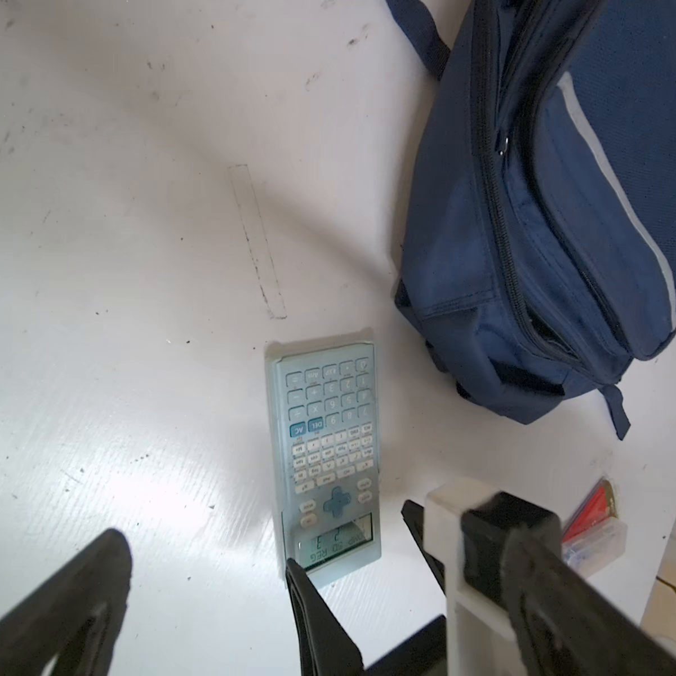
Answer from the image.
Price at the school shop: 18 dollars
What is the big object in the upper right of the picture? A navy blue backpack
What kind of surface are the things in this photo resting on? They are resting on a white, slightly scuffed and marked surface.
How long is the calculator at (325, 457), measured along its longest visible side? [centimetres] 17.0
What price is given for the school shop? The price given is 18 dollars.
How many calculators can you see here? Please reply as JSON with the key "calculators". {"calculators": 1}
